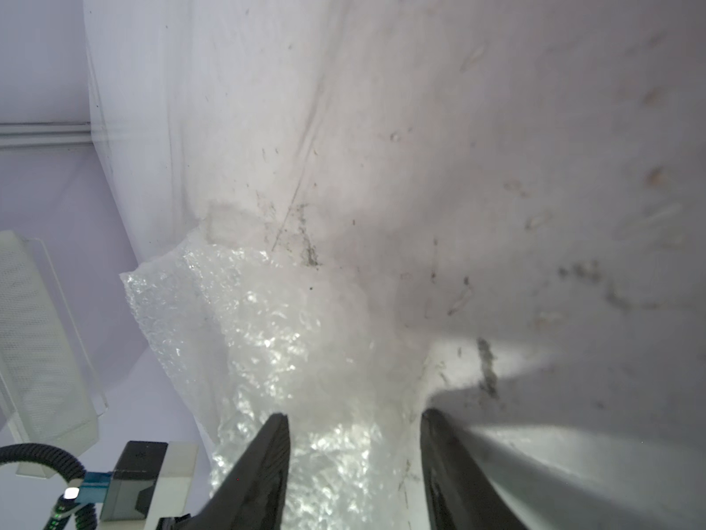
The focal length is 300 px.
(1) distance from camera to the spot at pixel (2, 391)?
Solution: Around 0.43m
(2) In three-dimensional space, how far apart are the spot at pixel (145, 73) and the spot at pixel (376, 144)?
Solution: Around 0.24m
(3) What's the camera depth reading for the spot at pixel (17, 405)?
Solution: Around 0.44m
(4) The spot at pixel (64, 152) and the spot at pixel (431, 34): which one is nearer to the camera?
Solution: The spot at pixel (431, 34)
